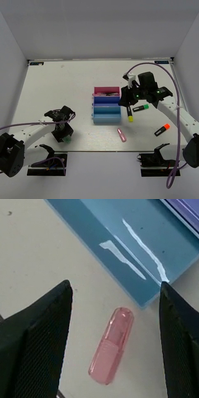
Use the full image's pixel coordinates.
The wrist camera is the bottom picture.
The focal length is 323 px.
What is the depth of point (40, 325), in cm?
9.5
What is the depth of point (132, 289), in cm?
26.7
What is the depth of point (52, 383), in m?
0.110
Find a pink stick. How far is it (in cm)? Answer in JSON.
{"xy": [110, 345], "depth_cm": 33.5}
